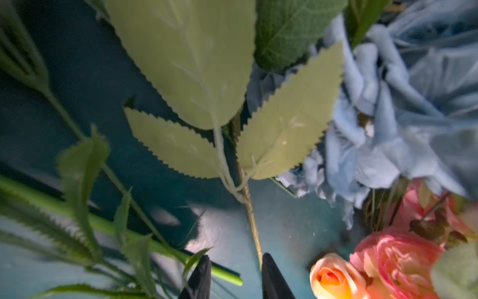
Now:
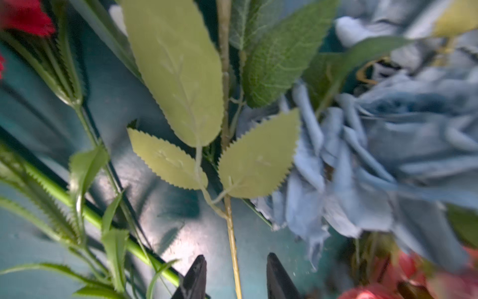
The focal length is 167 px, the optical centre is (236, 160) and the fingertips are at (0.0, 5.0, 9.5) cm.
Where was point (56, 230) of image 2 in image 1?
[62, 250]
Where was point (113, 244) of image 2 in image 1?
[136, 253]
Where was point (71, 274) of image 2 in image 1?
[92, 292]
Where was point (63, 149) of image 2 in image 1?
[43, 151]
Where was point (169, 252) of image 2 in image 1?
[193, 241]
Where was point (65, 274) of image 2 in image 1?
[85, 293]
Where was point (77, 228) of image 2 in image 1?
[88, 243]
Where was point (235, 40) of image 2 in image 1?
out of view
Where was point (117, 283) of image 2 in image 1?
[147, 289]
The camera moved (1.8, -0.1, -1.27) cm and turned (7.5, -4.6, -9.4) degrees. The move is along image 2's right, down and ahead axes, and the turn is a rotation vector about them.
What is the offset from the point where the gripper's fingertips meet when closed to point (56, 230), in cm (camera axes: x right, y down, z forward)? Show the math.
Same point in image 1: (62, 250)
Lens distortion: small
Without the rotation = (62, 250) rotated by (-7.5, 4.6, 9.4) degrees = (64, 242)
Shift in y = 242 - 230 = 12 px
Pixels from centre = 242 - 160 = 82 px
Depth = (focal length * move down - pixels from centre * move ahead) / shift = (167 * (-0.1) - 82 * (-1.27)) / 12 = (-16.7 - (-104.14)) / 12 = 87.44 / 12 = 7.3 cm
Right of the camera: about -7.8 cm
Down from the camera: about 2.8 cm
Offset = (right, down, depth) - fingertips = (-7.8, 2.8, 7.3) - (0.0, 5.0, 9.5) = (-7.8, -2.2, -2.2) cm
Between the fingers? no
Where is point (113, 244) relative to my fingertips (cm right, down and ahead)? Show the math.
Same point in image 1: (136, 253)
Lens distortion: small
Without the rotation = (136, 253) rotated by (-7.5, 4.6, 9.4) degrees = (131, 261)
Shift in x = 131 - 113 = 18 px
Pixels from centre = 131 - 236 = -105 px
Depth = (focal length * move right - pixels from centre * move ahead) / shift = (167 * 1.8 - (-105) * (-1.27)) / 18 = (300.6 - 133.35) / 18 = 167.25 / 18 = 9.3 cm
Right of the camera: about -6.9 cm
Down from the camera: about 4.4 cm
Offset = (right, down, depth) - fingertips = (-6.9, 4.4, 9.3) - (0.0, 5.0, 9.5) = (-6.9, -0.6, -0.2) cm
Between the fingers? no
